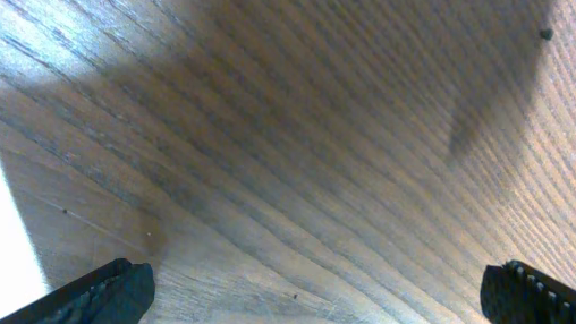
Q1. Between pixel 142,207 and pixel 542,206, which is at greater depth?
A1. pixel 542,206

Q2. From where this photo was taken, how far away is pixel 228,182 (cm)?
A2. 10.6

Q3. How far is pixel 287,321 from me, looking through this camera (cm)?
A3. 13.3

